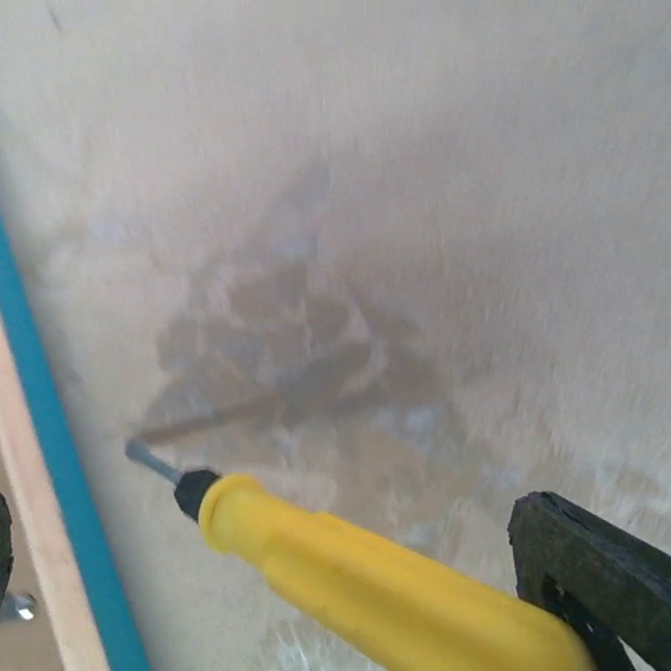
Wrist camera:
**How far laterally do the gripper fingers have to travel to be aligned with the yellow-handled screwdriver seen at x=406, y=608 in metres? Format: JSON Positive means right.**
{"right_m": 0.021}

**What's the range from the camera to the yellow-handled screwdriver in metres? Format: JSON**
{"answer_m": 0.078}

